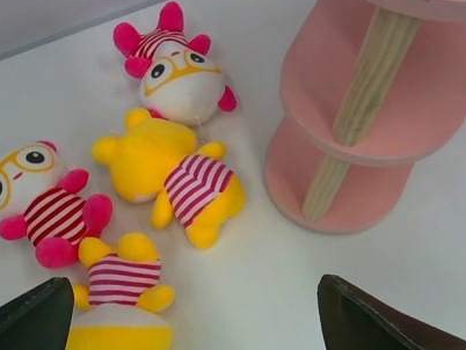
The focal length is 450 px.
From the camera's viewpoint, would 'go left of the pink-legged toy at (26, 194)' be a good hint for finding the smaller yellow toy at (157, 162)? no
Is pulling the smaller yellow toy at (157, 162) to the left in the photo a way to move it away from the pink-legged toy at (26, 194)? no
